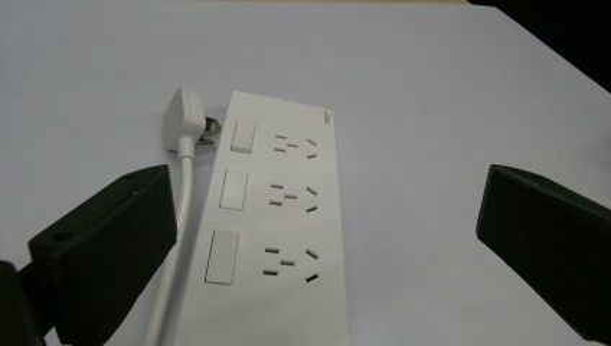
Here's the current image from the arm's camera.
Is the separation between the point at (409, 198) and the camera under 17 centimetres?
no
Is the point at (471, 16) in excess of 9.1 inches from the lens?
yes
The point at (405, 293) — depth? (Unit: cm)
20.9 centimetres
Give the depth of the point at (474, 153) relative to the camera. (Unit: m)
0.316 metres
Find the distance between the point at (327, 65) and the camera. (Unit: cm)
34.2 centimetres
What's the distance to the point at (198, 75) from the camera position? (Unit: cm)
28.0 centimetres
